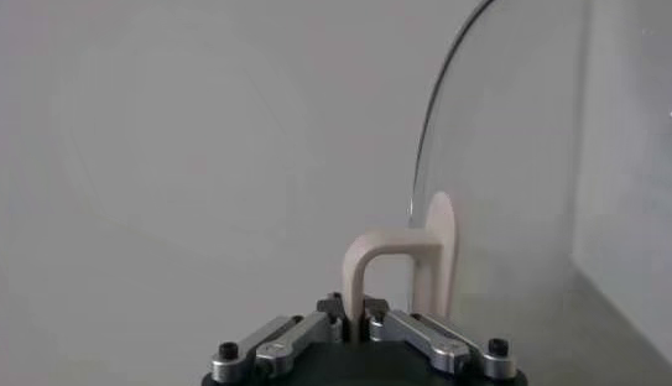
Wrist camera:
distance from camera to the surface at (246, 189), in millimeters?
644 mm
Tell me the distance from the viewpoint to the surface at (4, 177). Report lengths in millimeters.
687 mm
What is the distance between the camera and the surface at (92, 274), in millimeters?
727 mm
At what distance from the camera does the surface at (302, 17) appear, in millimeters?
584 mm
How far is the surface at (171, 229) from where the picture was taken, in millimeters?
676 mm
How far does the surface at (220, 151) lie from the point of view of this shot, in millimeters?
635 mm
